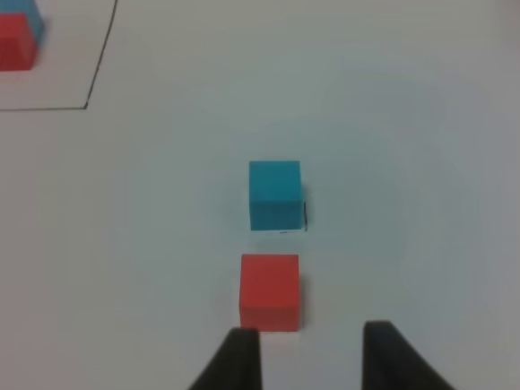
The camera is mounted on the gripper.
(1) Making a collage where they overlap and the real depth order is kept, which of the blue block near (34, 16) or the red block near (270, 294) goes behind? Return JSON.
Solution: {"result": "the blue block"}
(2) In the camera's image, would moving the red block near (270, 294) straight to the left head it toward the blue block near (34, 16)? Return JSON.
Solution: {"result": "yes"}
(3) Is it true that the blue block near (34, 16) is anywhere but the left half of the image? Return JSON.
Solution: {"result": "no"}
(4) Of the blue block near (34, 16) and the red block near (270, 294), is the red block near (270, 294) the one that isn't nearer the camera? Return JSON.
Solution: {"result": "no"}
